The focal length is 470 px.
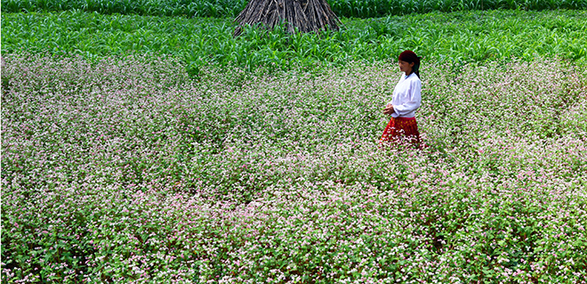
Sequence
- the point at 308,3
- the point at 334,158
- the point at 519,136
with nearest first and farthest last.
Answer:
the point at 334,158
the point at 519,136
the point at 308,3

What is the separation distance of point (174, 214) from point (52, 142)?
333 centimetres

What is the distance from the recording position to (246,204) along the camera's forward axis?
5.94 meters

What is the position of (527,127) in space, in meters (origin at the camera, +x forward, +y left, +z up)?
(7.30, -3.66, 0.22)

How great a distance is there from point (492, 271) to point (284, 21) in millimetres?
9565

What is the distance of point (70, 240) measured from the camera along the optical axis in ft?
16.2

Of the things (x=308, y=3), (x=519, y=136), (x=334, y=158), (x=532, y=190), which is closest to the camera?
(x=532, y=190)

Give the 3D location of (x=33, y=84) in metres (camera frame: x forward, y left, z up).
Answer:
(9.11, 5.07, 1.13)

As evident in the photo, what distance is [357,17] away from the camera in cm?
1672

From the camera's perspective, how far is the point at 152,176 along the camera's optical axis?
5.87m

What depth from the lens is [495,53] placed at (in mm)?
10438

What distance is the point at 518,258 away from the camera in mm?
4438

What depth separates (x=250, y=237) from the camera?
449cm

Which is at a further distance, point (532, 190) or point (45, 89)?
point (45, 89)

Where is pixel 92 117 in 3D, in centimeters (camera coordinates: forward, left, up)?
(769, 330, 41)

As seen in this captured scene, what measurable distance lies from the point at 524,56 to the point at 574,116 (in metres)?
3.24

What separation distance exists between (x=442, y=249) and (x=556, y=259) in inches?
40.9

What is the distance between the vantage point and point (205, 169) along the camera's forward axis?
616 centimetres

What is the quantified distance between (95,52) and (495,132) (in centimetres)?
899

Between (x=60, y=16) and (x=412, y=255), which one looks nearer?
(x=412, y=255)

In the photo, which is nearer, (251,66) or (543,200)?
(543,200)

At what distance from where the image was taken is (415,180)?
5.25 meters

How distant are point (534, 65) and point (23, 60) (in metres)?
10.9
